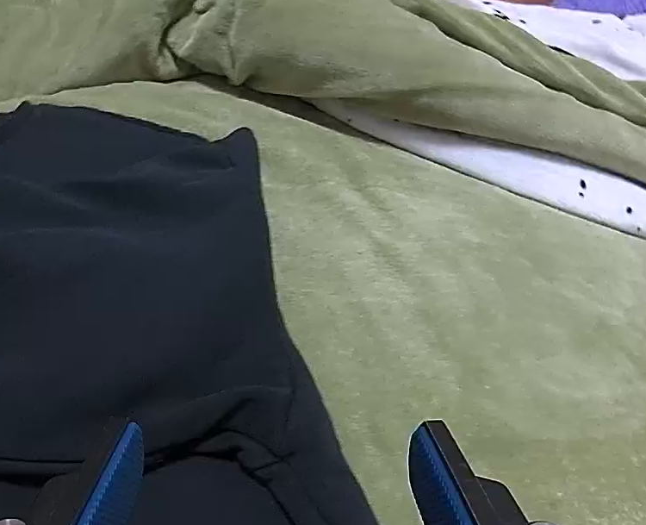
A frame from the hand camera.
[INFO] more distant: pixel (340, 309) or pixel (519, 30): pixel (519, 30)
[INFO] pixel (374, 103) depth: 44.5cm
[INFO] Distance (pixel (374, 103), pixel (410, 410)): 28.6cm
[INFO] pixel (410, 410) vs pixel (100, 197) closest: pixel (410, 410)
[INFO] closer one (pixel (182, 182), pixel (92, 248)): pixel (92, 248)
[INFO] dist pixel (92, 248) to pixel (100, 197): 5.8cm
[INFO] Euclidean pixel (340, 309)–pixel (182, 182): 12.4cm
